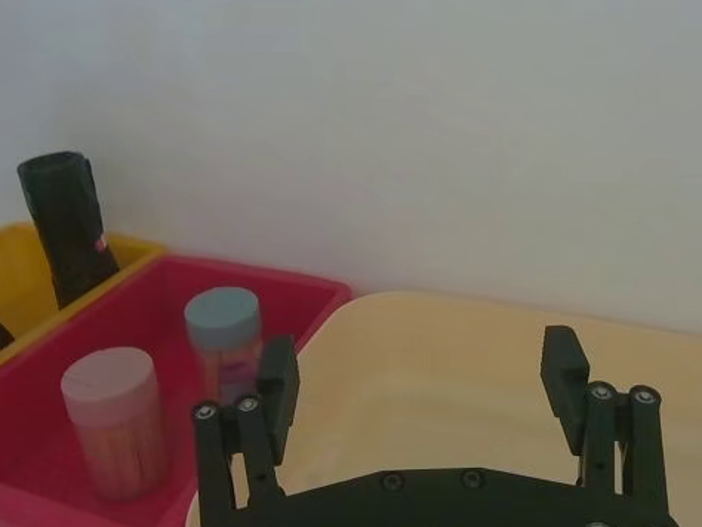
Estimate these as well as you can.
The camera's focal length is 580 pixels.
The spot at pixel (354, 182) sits 43 centimeters from the camera.
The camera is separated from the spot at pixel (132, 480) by 36 centimeters.
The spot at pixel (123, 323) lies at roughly 47 centimeters from the camera.
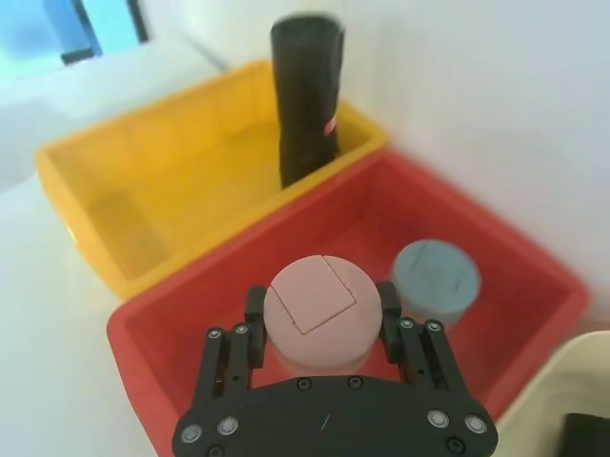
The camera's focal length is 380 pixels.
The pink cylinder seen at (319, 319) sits 15 centimeters from the camera.
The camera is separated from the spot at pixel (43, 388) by 26 centimeters.
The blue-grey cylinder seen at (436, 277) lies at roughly 21 centimeters from the camera.
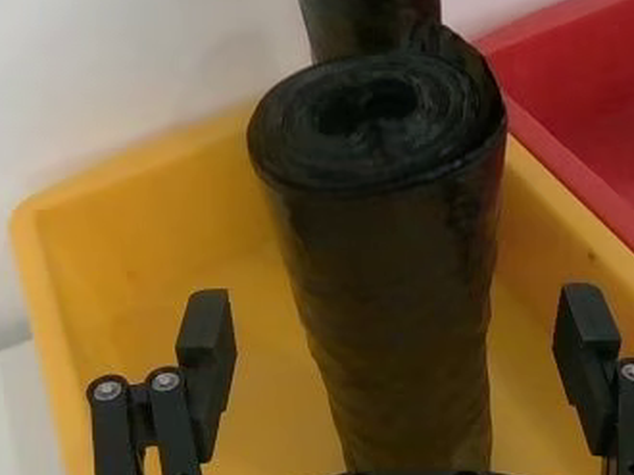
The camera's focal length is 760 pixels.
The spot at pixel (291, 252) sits 17 centimeters from the camera.
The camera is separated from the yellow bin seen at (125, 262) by 34 centimeters.
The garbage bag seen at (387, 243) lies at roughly 15 centimeters from the camera.
